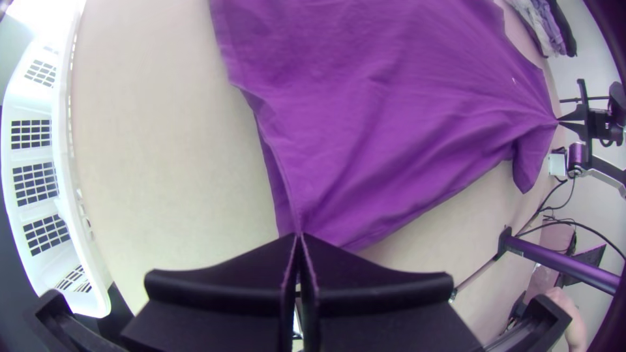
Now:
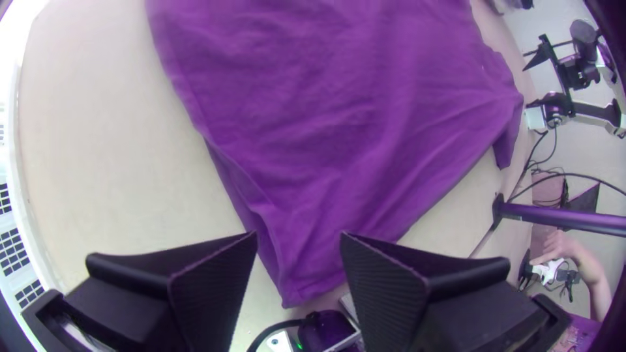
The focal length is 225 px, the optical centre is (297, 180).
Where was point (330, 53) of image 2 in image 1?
[386, 68]
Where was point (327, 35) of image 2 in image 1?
[385, 51]
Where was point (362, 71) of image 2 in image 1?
[409, 88]
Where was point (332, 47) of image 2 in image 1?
[388, 62]
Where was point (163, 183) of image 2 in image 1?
[221, 146]
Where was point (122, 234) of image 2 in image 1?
[168, 183]
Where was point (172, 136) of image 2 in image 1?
[238, 108]
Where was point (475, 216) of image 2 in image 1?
[481, 241]
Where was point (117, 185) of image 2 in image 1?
[175, 139]
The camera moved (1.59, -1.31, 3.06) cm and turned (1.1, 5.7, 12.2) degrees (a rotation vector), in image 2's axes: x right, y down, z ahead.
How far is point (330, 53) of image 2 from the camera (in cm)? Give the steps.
Same point in image 1: (386, 68)
Lens distortion: too large to triangulate
Depth by eye ≈ 18.0 cm
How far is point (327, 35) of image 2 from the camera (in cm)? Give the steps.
Same point in image 1: (385, 51)
Lens distortion: too large to triangulate
Depth by eye ≈ 17.8 cm
